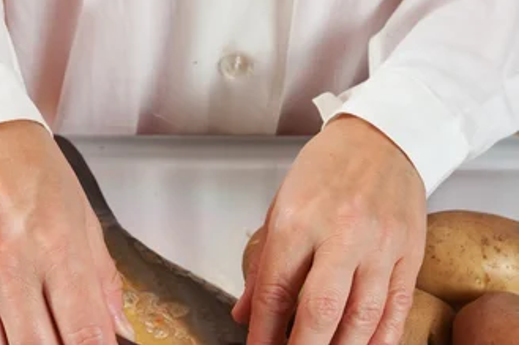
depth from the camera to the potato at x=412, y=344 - 37 in.
